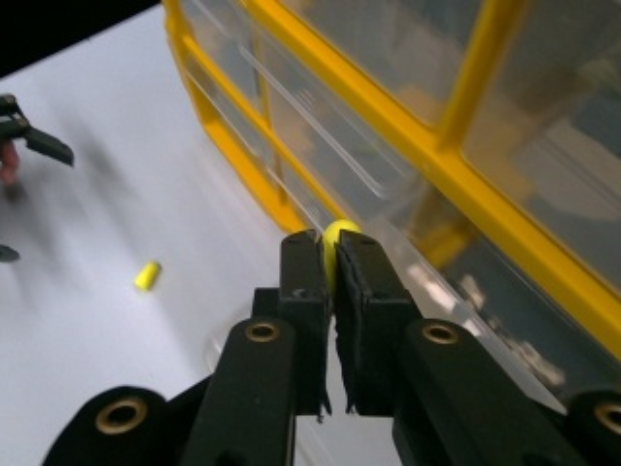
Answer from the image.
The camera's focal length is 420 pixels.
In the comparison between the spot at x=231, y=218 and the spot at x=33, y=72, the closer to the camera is the spot at x=231, y=218.
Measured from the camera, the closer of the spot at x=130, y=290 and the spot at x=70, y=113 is the spot at x=130, y=290.
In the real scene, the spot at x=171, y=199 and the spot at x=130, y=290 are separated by 95 millimetres, point to point.
